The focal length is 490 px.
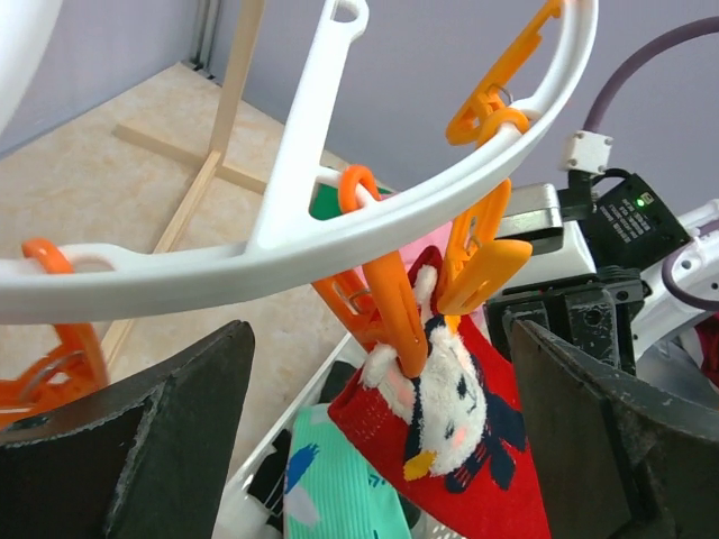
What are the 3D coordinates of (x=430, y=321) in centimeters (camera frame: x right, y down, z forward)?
(2.6, 1.9, 17.9)

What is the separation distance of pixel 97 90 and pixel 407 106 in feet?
1.579

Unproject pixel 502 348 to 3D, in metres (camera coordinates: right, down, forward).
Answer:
(0.076, 0.042, 0.253)

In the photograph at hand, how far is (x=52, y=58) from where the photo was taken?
615 millimetres

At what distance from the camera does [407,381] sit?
17.9cm

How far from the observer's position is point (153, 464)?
8.7 centimetres

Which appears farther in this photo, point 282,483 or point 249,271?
point 282,483

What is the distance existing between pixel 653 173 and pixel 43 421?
0.877 meters

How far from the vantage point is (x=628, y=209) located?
295 mm

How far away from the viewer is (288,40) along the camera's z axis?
84.5 centimetres

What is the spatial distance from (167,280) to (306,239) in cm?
2.8

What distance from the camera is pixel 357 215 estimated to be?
0.109 m

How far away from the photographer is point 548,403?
113 millimetres

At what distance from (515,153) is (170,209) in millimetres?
598

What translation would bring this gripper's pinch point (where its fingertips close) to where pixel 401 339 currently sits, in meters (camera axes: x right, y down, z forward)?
(0.008, 0.004, 0.013)

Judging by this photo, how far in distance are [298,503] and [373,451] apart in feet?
0.997

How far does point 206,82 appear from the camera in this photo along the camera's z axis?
850mm

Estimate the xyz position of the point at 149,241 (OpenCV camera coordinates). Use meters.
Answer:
(-0.258, -0.034, 0.608)

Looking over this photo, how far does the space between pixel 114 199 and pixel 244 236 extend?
0.167 m

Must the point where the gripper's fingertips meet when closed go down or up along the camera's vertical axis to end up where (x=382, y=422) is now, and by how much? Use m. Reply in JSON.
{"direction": "down", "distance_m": 0.040}

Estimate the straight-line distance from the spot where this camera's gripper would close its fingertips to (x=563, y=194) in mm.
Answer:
127

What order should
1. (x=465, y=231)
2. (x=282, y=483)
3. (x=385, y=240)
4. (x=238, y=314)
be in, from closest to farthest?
1. (x=385, y=240)
2. (x=465, y=231)
3. (x=282, y=483)
4. (x=238, y=314)

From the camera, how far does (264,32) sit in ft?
2.791

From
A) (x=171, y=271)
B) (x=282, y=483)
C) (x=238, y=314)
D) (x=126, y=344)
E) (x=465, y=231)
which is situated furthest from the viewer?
(x=238, y=314)

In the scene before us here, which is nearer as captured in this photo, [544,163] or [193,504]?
[193,504]

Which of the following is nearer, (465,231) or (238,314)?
(465,231)

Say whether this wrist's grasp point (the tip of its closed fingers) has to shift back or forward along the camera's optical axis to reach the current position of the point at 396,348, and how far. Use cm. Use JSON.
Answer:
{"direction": "forward", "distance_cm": 2.0}
